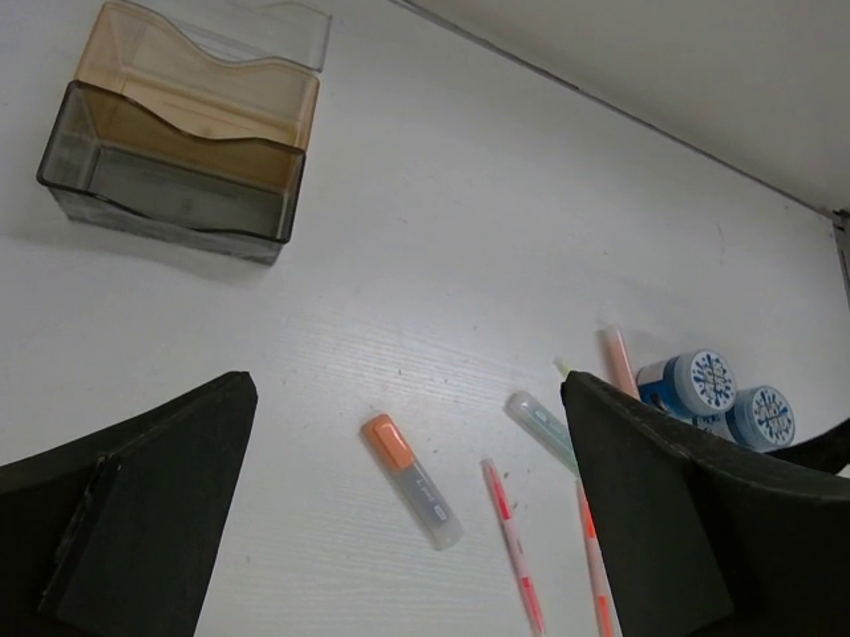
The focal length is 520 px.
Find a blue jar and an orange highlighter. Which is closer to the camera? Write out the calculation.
Blue jar: at (688, 385), depth ≈ 49.0 cm
Orange highlighter: at (405, 471), depth ≈ 40.7 cm
Compare the depths: 40.7 < 49.0
Answer: orange highlighter
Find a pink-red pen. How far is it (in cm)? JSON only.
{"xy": [506, 516], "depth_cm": 43.9}
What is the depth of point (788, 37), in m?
0.583
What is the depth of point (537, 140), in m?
0.601
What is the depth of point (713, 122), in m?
0.709
